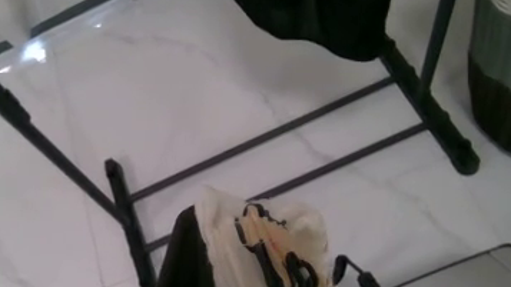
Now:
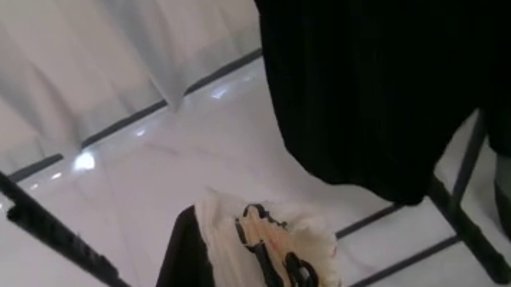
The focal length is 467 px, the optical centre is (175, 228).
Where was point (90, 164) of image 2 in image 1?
[41, 56]
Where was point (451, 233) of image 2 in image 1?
[417, 120]
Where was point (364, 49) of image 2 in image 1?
out of view
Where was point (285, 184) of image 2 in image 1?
[246, 73]
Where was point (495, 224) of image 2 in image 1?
[467, 113]
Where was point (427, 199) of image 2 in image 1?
[396, 87]
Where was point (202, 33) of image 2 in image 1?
out of view
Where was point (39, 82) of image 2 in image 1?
out of view
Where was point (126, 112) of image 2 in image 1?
out of view
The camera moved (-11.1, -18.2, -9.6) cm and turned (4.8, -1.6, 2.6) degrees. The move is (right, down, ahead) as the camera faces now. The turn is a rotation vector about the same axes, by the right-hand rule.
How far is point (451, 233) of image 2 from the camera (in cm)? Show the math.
Same point in image 1: (417, 120)
Lens distortion: small
Without the rotation = (417, 120) rotated by (-4.8, 1.6, -2.6) degrees = (425, 148)
Shift in y = 148 - 233 = -85 px
Pixels from centre = 148 - 228 = -80 px
Depth = (focal length * move down - pixels from centre * move ahead) / shift = (467 * (-18.2) - (-80) * (-9.6)) / (-85) = (-8499.4 - 768) / (-85) = -9267.4 / (-85) = 109.0 cm
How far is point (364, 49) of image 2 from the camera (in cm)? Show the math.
Same point in image 1: out of view, so can't triangulate
Depth ~ 48.7 cm
